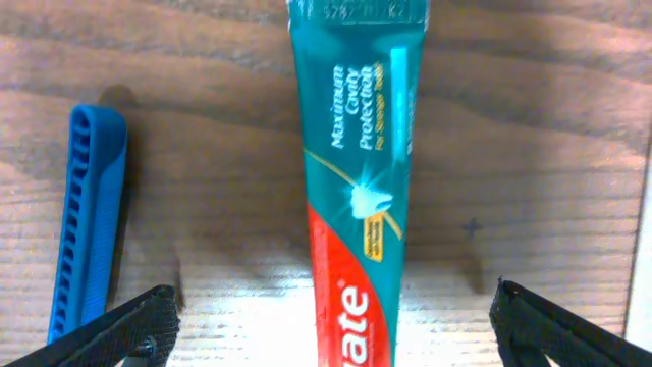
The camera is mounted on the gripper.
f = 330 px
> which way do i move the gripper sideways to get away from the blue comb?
right
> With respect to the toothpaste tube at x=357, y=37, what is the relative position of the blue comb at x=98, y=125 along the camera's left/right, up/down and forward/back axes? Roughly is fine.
61 mm to the left; 20 mm down; 1 mm forward
